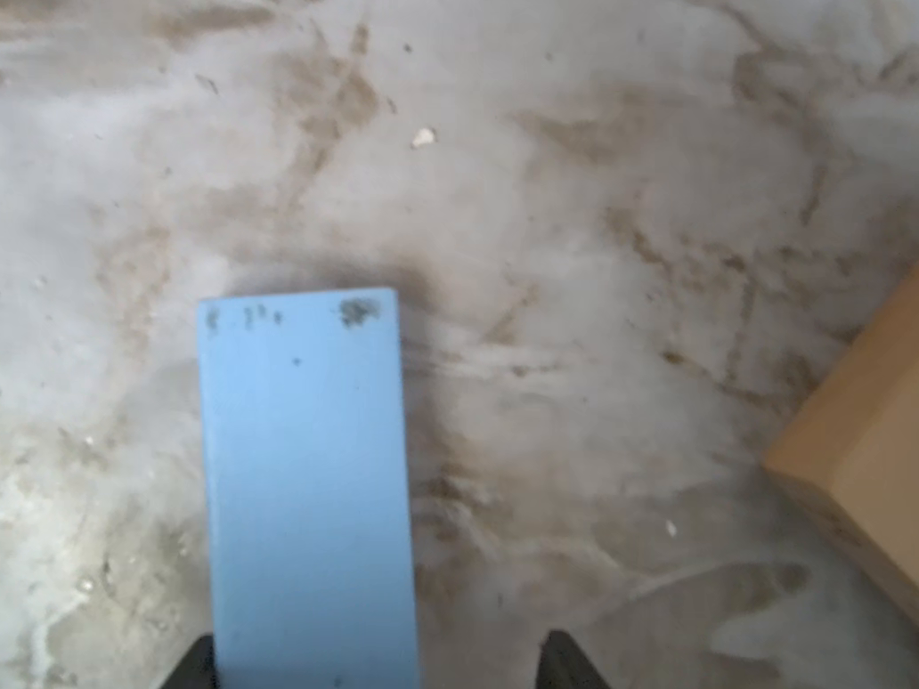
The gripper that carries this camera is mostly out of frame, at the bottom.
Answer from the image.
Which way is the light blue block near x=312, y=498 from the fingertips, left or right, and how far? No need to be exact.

left: 1 centimeter

